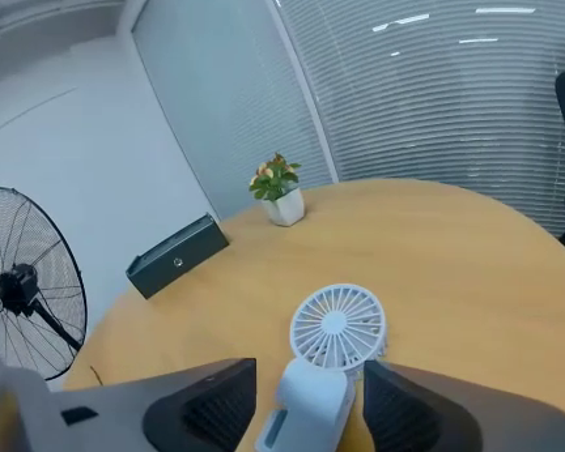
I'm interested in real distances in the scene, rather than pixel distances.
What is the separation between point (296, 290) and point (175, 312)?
0.232 meters

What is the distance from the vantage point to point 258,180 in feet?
1.390

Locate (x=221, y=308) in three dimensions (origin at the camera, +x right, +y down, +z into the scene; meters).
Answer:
(-0.091, 0.117, 0.269)

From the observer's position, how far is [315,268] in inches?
10.35

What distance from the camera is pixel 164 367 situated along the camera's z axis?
20.3 cm

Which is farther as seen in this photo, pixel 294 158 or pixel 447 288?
pixel 294 158

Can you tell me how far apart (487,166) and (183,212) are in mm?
1838

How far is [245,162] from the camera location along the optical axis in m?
1.197

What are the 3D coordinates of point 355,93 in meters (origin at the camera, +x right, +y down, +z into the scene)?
(0.260, -0.525, 0.686)

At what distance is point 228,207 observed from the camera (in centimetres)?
153.0

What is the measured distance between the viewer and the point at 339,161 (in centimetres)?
86.7

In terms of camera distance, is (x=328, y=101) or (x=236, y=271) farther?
(x=328, y=101)

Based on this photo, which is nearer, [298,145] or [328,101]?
[328,101]

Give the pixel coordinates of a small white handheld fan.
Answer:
[336, 325]

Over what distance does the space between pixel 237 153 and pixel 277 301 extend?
3.697ft

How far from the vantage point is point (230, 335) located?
0.212 m

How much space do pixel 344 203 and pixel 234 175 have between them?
39.79 inches

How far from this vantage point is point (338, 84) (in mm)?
705
